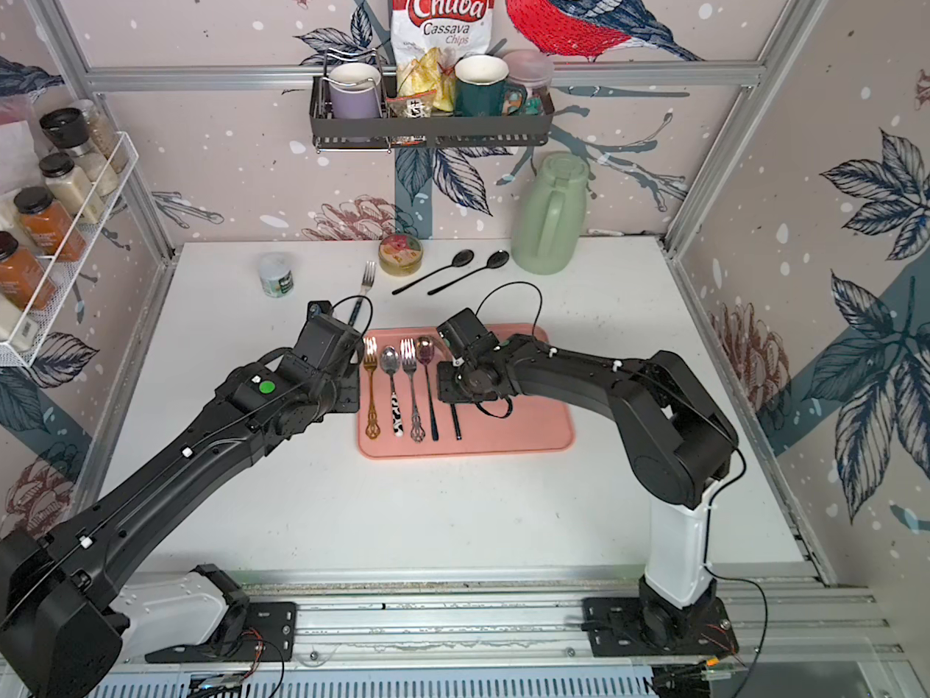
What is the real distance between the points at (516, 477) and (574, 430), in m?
0.141
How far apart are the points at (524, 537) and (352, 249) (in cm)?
70.0
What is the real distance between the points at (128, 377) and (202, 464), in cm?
70.9
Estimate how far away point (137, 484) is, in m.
0.453
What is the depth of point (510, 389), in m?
0.712
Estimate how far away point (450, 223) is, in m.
1.248
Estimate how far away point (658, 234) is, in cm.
129.0
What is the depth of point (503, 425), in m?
0.931
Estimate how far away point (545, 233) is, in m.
1.033
